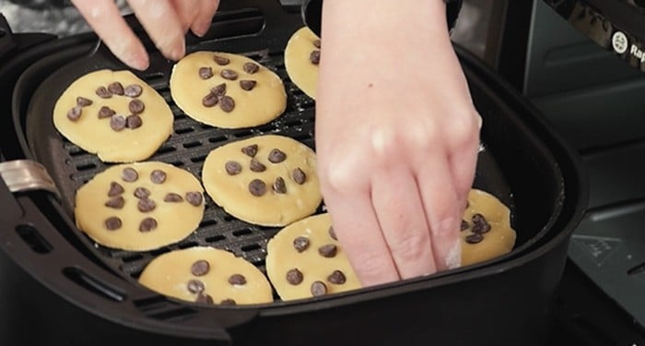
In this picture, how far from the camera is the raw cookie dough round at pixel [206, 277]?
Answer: 75.3 cm
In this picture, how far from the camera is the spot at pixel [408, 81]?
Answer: 67.3 cm
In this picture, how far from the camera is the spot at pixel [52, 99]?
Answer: 84.7 cm
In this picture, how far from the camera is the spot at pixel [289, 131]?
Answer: 85.5 cm
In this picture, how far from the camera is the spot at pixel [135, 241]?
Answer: 77.5 cm
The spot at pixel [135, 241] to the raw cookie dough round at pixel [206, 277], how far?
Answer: 4.7 cm
